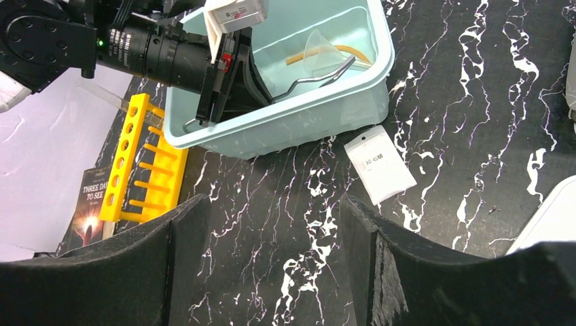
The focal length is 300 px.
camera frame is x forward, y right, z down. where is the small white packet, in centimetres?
(37.8, 12.6, 1.6)
